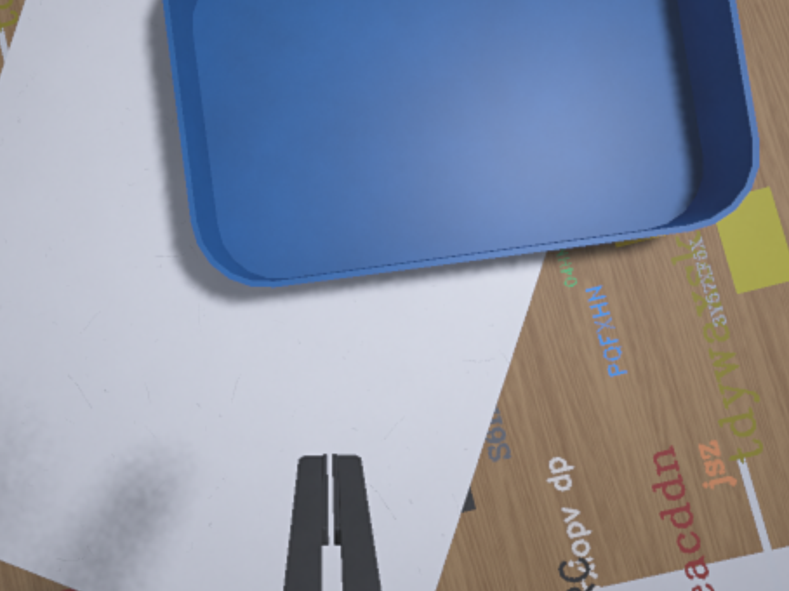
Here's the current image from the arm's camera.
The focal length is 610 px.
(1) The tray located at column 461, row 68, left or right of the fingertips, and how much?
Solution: Roughly 79 mm to the right for the tray located at column 461, row 68.
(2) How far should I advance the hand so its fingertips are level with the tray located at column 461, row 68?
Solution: I'd say 240 mm.
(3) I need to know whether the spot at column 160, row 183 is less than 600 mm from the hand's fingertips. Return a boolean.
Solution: True
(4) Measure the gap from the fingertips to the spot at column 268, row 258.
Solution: The fingertips are 214 mm from the spot at column 268, row 258.
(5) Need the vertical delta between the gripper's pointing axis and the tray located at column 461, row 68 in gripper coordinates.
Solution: 80 mm up in the tool frame.
